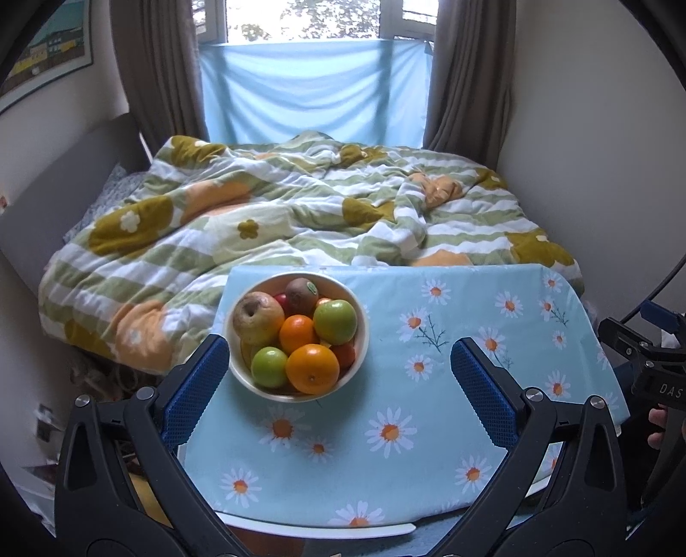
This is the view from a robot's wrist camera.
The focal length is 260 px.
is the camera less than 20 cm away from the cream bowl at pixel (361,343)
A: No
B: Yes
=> A: No
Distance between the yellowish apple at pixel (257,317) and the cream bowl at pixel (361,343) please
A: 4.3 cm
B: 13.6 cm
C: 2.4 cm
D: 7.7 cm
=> B: 13.6 cm
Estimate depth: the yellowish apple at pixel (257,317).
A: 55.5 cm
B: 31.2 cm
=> B: 31.2 cm
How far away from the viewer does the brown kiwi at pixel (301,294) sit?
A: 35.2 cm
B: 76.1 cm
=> A: 35.2 cm
